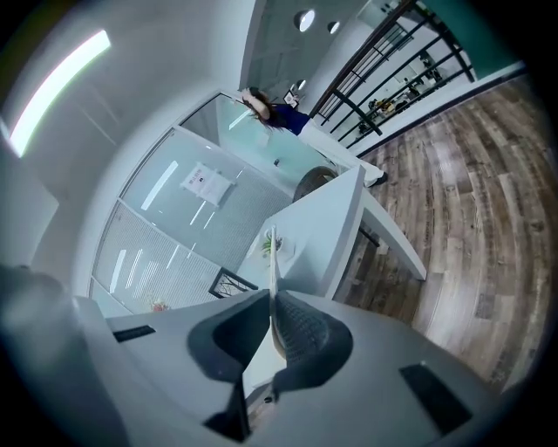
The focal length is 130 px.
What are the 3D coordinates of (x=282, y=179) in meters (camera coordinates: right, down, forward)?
(0.106, -0.896, 2.537)

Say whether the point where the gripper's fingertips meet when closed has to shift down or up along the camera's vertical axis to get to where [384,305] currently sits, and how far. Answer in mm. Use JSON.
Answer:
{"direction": "down", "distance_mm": 426}

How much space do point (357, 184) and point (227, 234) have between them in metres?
1.25

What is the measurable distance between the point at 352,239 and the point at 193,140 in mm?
1810

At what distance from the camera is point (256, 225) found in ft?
4.57

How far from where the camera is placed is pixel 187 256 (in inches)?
44.43

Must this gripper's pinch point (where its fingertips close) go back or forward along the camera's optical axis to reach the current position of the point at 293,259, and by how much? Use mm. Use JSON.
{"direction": "forward", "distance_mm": 235}

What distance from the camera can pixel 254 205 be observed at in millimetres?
1404

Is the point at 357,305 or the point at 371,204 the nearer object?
the point at 371,204

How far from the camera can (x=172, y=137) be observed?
3.776 ft

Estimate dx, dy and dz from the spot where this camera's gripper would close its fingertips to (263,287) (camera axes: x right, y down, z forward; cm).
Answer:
(-3.8, 15.4, 29.9)

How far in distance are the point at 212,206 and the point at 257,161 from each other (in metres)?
1.61

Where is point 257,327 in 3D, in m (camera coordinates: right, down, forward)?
(-0.016, 0.082, 0.088)

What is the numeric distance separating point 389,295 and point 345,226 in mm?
765

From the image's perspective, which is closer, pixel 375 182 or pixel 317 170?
pixel 317 170

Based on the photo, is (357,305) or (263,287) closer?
(263,287)

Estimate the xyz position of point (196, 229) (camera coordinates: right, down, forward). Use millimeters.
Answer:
(-807, 47, 1195)

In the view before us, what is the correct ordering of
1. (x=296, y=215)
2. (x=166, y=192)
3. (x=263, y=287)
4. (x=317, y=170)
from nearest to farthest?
1. (x=263, y=287)
2. (x=296, y=215)
3. (x=317, y=170)
4. (x=166, y=192)

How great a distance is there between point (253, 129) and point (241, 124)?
20.7cm

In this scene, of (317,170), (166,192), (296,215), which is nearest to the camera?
(296,215)

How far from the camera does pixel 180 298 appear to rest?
1.05m

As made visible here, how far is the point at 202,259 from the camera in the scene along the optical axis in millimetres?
1169

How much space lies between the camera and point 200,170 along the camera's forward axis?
1.24m

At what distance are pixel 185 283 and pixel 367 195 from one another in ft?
5.05

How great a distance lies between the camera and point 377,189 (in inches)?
42.96

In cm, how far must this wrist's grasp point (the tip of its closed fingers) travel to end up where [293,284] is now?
19.5

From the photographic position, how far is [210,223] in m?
1.24
